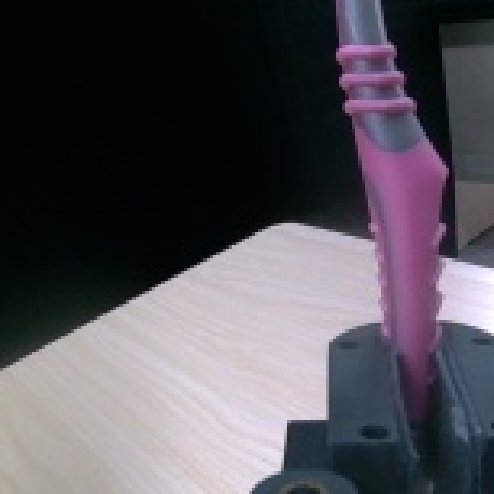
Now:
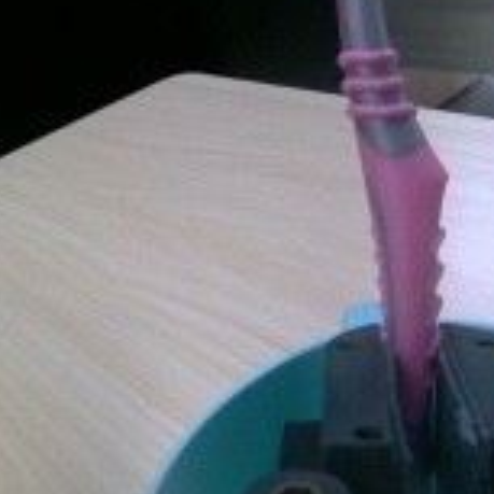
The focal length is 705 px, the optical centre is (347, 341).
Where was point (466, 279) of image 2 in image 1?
out of view
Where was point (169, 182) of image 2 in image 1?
[279, 336]
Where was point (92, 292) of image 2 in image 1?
[219, 443]
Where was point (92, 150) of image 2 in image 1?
[208, 298]
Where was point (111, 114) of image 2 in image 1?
[223, 263]
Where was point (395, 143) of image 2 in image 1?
moved
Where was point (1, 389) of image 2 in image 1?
out of view
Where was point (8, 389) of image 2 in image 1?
out of view
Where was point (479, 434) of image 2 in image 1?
on the gripper
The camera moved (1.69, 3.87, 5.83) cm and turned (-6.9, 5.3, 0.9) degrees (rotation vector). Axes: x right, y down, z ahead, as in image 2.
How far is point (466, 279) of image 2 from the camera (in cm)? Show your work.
Match in image 1: out of view, so can't triangulate
Depth by eye ≈ 31.5 cm
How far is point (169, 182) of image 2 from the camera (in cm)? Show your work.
Match in image 1: (279, 336)
Lens distortion: small
With the camera's turn undone = (279, 336) rotated by (6.9, -5.3, -0.9) degrees = (211, 252)
Parallax in y = 252 - 182 = 70 px
Pixels from centre = 252 - 341 = -89 px
Depth = (focal length · move down - pixels from centre · move ahead) / parallax = (705 · 3.87 - (-89) · 5.83) / 70 = (2728.35 - (-518.87)) / 70 = 3247.22 / 70 = 46.4 cm
